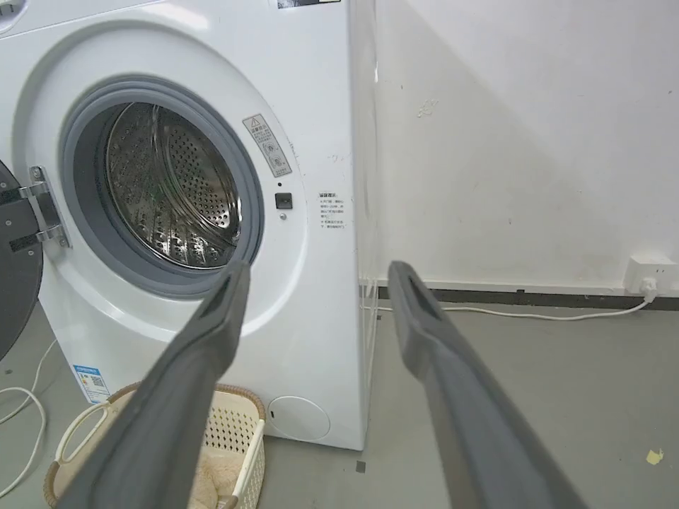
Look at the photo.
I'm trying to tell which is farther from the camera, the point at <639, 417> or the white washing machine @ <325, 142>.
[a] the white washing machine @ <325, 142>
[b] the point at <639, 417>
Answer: b
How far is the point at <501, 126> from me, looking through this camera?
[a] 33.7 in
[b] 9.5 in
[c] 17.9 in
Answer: a
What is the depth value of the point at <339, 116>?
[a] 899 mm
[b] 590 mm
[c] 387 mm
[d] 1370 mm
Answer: c
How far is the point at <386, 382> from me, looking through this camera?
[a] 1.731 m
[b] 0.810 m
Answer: b
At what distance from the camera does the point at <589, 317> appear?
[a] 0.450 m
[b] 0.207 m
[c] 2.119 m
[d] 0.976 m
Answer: d
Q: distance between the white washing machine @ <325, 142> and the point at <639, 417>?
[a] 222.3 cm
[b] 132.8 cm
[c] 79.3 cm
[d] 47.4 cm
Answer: c
